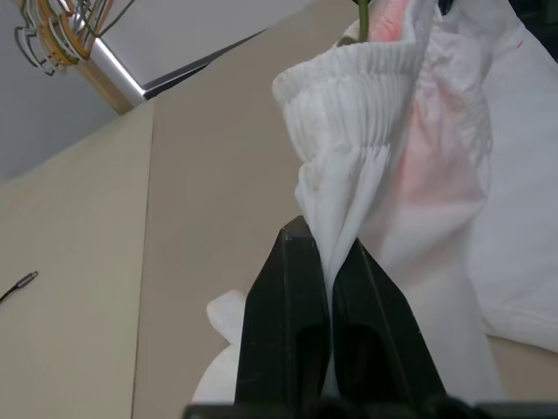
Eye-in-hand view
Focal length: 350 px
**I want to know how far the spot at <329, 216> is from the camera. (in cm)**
It's 7.2 centimeters away.

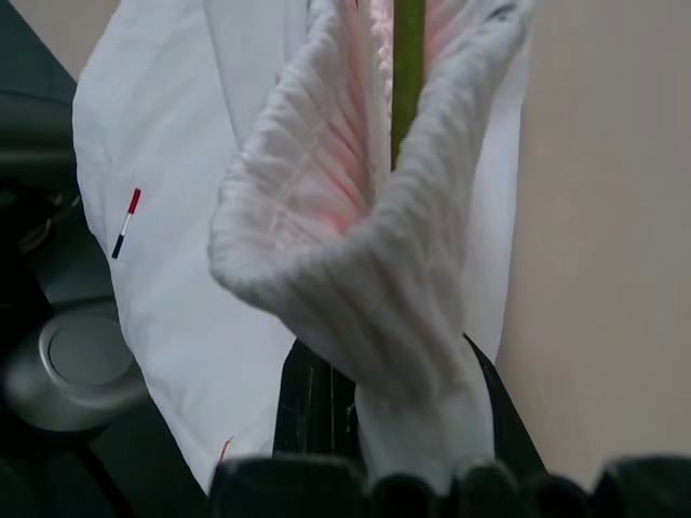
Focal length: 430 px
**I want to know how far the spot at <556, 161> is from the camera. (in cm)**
It's 17.9 centimeters away.

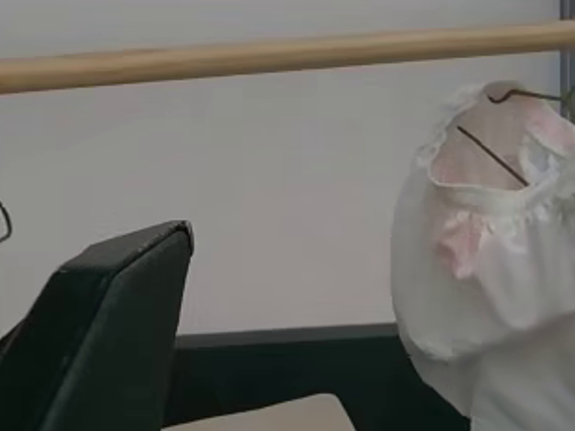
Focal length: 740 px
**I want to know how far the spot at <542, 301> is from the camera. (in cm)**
It's 57.6 centimeters away.

